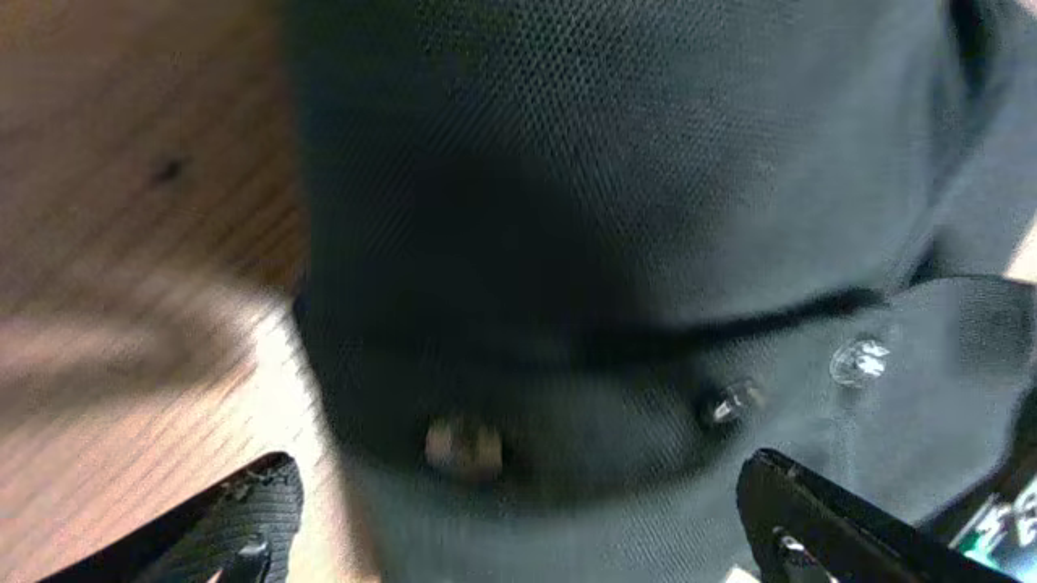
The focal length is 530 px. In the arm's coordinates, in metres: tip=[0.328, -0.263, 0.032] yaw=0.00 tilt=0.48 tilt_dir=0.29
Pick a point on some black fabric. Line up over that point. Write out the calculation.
Black fabric: pixel (639, 191)
Going straight down, the gripper lands at: (516, 478)
Offset right in the picture ~ 0.014 m
Offset up in the picture ~ 0.052 m
Picture right, in the arm's axes = (cos(yaw), sin(yaw)) = (cos(0.00), sin(0.00)) = (1.000, 0.000)
Picture up, in the arm's axes = (-sin(yaw), cos(yaw)) = (0.000, 1.000)
Move = offset right * picture right + offset up * picture up = 0.014 * (1.000, 0.000) + 0.052 * (0.000, 1.000) = (0.014, 0.052) m
New position = tip + move = (0.328, -0.263) + (0.014, 0.052) = (0.342, -0.211) m
Distance to move = sqrt(0.014**2 + 0.052**2) = 0.054 m
Lined up to begin with (within 0.02 m)? 0.054 >= 0.02, so no
